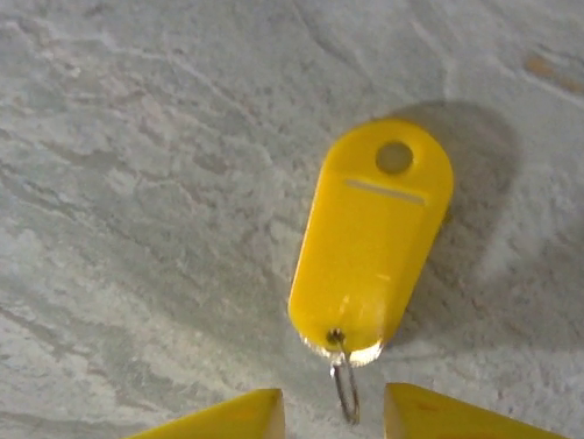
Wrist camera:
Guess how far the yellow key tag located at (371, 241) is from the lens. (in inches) roughly 3.1 inches
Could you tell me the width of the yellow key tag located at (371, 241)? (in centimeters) roughly 2.3 centimeters
